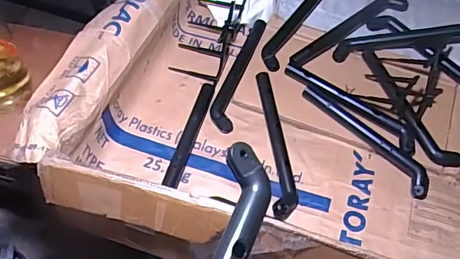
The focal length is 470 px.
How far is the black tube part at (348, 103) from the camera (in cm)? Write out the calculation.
Opposite edges: (289, 65), (414, 146)
Physical size ≈ 24.5 cm
Apparent size = √((414 − 289)² + (146 − 65)²) = 149 px
Depth = focal length × physical size / apparent size = 470 × 24.5 / 149 = 77.3 cm
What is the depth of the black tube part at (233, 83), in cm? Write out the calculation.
Opposite edges: (257, 19), (221, 132)
Physical size ≈ 20.3 cm
Apparent size = √((257 − 221)² + (132 − 19)²) = 119 px
Depth = focal length × physical size / apparent size = 470 × 20.3 / 119 = 80.2 cm
